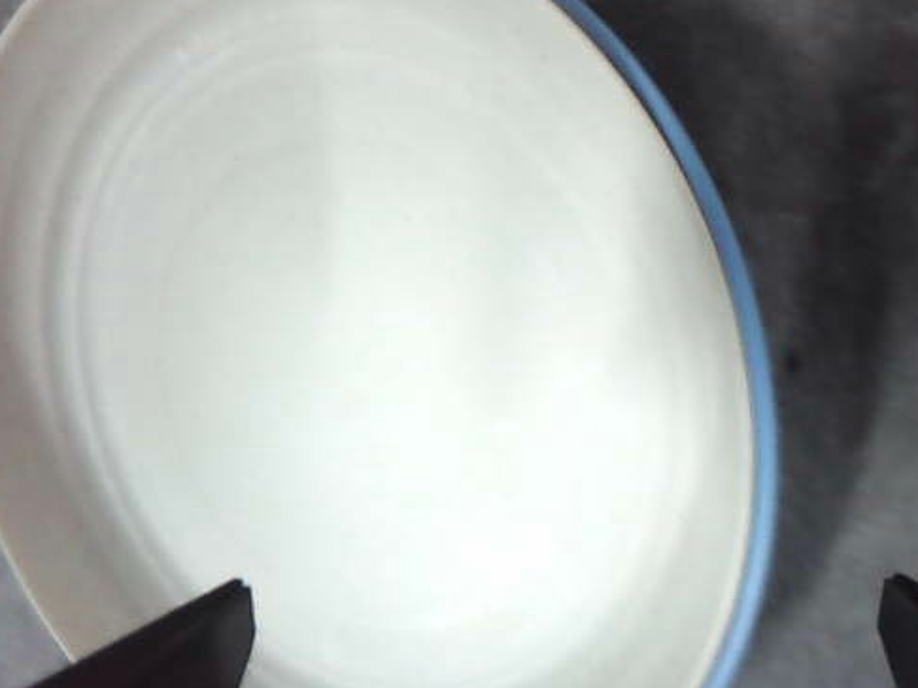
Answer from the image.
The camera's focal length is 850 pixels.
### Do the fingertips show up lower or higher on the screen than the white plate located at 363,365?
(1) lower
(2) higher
(1)

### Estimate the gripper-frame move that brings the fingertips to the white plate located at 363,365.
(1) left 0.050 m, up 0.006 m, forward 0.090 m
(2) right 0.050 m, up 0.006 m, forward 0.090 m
(1)

